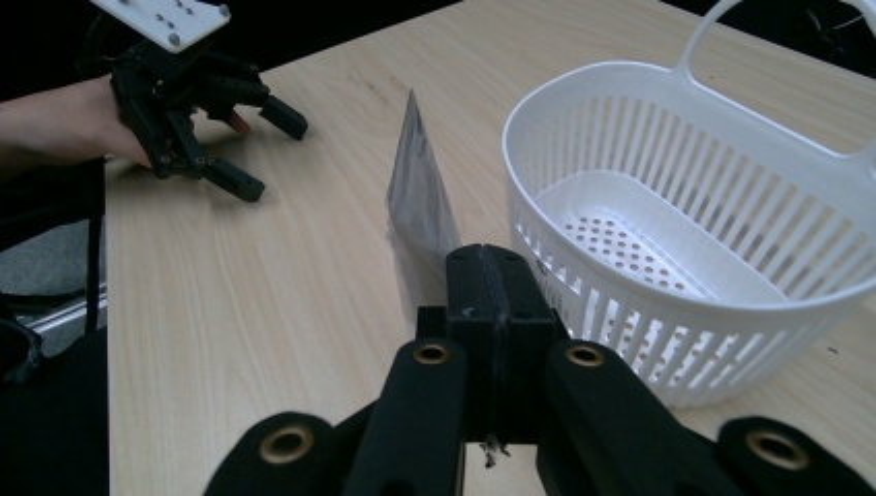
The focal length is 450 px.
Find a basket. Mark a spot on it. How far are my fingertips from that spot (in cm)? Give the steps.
Where the fingertips would meet: at (473, 274), depth ≈ 11.2 cm
Basket: at (691, 222), depth ≈ 25.3 cm
Forward = object depth − fingertip depth = 25.3 − 11.2 = 14.1 cm
Right of the fingertips ≈ 13.5 cm
Down from the fingertips ≈ -2.1 cm
Straight-line distance = √(forward² + right² + down²) = √(14.1² + 13.5² + (-2.1)²) = 19.6 cm
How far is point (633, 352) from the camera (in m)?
0.18
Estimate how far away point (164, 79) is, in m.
0.32
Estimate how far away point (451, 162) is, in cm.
36.6
